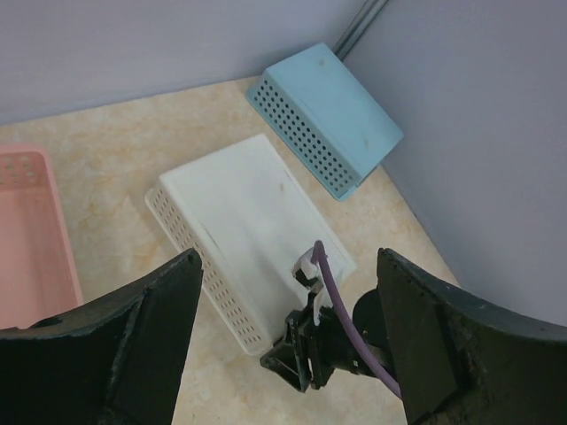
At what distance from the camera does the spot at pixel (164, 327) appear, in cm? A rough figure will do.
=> It's 10 centimeters away.
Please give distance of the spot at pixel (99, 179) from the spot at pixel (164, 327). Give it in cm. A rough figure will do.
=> Close to 47 centimeters.
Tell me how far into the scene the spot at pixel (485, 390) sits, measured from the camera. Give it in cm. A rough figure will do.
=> Roughly 7 centimeters.
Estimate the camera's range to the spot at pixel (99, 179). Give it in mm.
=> It's about 505 millimeters away.
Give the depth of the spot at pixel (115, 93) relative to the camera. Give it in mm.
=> The depth is 549 millimeters.
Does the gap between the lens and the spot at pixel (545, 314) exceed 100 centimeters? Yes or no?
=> No.
